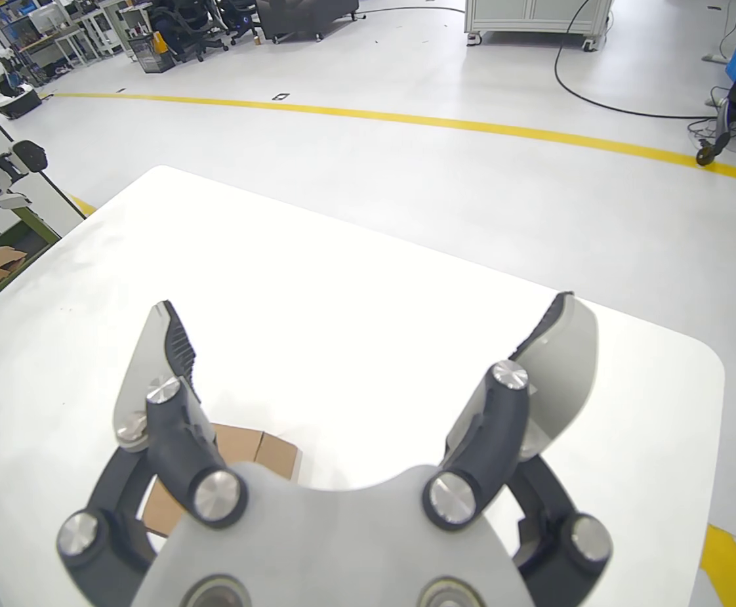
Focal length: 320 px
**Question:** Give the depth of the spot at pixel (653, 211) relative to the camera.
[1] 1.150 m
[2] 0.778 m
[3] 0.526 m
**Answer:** [1]

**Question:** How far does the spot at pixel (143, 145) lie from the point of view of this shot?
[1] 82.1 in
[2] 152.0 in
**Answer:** [1]

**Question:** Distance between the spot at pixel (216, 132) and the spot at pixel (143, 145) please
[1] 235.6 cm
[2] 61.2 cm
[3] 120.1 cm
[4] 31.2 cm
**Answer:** [2]

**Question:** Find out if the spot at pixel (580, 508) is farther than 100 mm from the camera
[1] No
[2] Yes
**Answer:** [2]

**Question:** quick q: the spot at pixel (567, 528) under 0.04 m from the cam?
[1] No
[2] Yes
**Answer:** [1]

